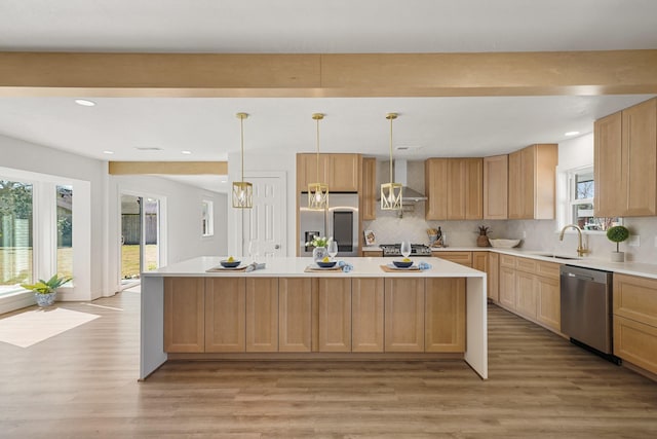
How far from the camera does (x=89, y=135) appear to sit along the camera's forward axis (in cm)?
431

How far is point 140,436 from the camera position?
212 cm

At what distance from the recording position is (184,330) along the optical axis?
3.22 metres

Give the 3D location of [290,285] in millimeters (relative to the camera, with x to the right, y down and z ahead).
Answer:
(-340, 580, 3225)

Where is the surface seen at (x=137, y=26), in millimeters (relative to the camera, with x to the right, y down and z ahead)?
(-1056, -1065, 2014)

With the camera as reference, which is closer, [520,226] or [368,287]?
[368,287]

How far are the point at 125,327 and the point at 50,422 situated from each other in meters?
2.09

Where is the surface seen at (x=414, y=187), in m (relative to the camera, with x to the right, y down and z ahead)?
(1.44, -0.53, 6.13)

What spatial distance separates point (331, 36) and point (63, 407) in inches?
116

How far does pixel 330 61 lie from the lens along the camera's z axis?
7.65 feet

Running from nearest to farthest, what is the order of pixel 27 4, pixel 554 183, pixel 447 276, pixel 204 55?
pixel 27 4 < pixel 204 55 < pixel 447 276 < pixel 554 183

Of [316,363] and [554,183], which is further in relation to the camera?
[554,183]

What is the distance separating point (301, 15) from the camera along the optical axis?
6.32 feet

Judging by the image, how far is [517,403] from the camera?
2480 mm

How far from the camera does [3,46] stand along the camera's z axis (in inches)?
87.8

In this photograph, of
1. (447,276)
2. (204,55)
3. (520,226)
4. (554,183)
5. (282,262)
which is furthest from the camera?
(520,226)

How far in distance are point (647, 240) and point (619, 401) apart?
1852 millimetres

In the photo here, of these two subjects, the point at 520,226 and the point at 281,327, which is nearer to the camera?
the point at 281,327

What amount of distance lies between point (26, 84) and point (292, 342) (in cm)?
266

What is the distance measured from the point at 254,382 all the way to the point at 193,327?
808 millimetres

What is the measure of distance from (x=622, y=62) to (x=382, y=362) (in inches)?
109

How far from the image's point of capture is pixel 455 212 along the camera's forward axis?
5.86 metres

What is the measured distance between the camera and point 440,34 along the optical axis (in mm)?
2107
